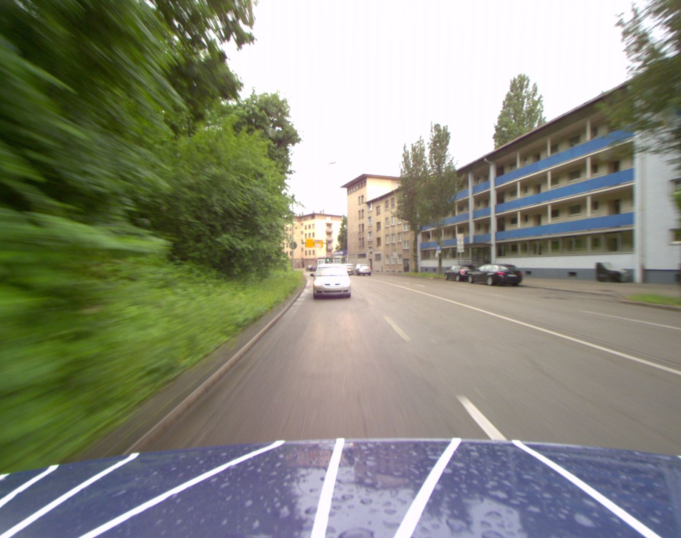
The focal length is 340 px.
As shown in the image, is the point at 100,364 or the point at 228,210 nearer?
the point at 100,364

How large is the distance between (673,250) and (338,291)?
60.6 feet

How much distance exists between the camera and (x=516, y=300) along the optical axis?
1418 centimetres

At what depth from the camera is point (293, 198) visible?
2088 cm

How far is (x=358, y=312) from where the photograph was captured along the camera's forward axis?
11.7 metres

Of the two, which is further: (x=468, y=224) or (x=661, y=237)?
(x=468, y=224)

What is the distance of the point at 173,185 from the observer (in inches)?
436

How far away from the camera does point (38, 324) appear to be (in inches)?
108

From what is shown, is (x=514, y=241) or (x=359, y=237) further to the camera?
(x=359, y=237)

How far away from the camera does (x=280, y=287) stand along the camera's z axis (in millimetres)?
14749

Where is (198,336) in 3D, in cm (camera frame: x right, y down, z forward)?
(-245, 115, 592)

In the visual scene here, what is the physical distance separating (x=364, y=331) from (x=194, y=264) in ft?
24.8

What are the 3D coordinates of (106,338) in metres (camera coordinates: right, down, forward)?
(-2.15, 0.64, 3.16)

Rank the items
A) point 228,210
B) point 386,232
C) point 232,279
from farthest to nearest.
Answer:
1. point 386,232
2. point 232,279
3. point 228,210

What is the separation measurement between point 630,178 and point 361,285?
1774 centimetres

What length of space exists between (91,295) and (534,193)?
1291 inches

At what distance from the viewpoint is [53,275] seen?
273cm

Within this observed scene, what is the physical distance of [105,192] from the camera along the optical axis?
4.23 meters

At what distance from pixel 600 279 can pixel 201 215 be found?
23494 millimetres

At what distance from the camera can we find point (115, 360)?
9.07 ft

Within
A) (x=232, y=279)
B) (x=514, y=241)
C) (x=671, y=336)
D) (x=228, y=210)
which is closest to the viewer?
(x=671, y=336)

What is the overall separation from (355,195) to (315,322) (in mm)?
63636

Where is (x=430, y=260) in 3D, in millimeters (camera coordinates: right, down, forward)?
(12512, -1221, 47638)
